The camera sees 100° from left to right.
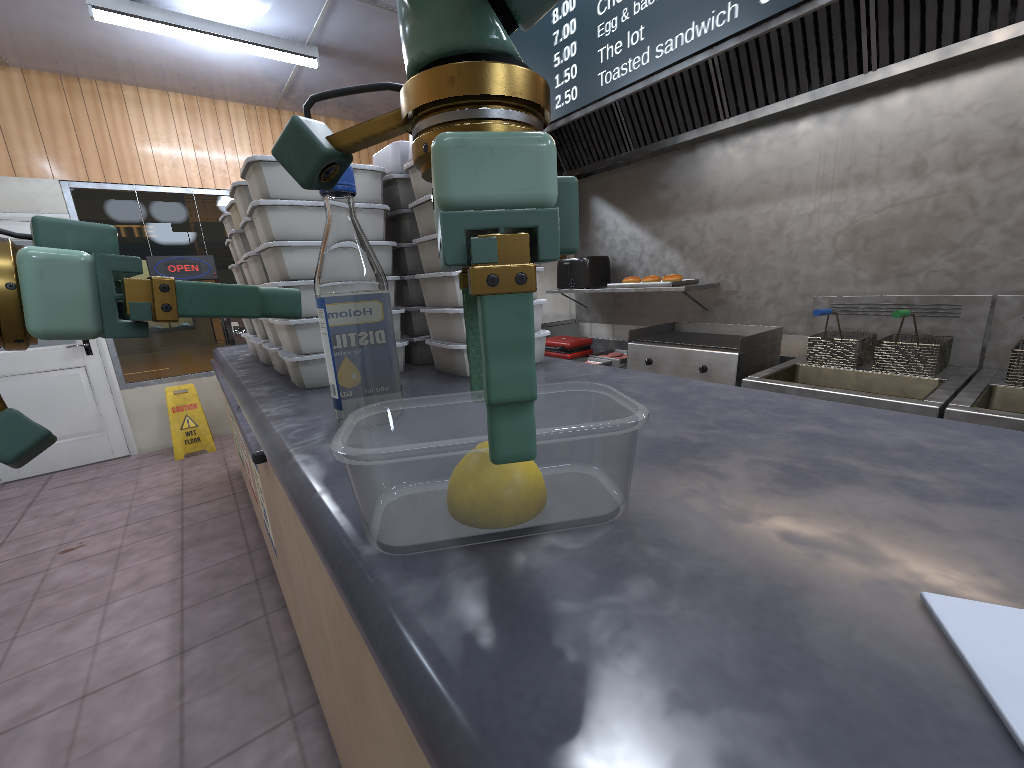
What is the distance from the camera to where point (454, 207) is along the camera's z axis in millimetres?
160

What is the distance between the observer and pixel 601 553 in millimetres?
205

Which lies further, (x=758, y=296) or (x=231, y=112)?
(x=231, y=112)

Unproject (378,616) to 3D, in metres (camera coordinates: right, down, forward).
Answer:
(-0.056, 0.098, 0.180)

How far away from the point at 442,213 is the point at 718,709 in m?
0.187

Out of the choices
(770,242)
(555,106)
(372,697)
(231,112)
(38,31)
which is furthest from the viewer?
(231,112)

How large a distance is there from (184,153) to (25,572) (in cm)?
337.3

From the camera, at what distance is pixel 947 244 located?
1.554m

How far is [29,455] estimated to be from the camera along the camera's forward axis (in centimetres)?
24.2

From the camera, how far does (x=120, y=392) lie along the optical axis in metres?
3.730

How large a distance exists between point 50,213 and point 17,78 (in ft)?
3.043

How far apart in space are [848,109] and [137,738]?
132.96 inches

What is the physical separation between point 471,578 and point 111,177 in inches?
195.30

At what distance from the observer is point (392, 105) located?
13.712ft

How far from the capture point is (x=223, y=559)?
88.40 inches

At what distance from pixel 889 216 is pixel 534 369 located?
2183mm

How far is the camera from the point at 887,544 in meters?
0.198

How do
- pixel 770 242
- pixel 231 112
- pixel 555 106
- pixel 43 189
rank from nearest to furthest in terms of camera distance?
pixel 555 106 < pixel 770 242 < pixel 43 189 < pixel 231 112

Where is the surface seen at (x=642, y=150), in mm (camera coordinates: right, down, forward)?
(712, -1274, 2328)

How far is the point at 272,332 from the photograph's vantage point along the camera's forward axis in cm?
67.1

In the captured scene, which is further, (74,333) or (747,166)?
(747,166)

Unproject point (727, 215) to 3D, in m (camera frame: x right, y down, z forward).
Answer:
(1.080, -0.844, 2.139)

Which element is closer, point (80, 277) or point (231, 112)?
point (80, 277)
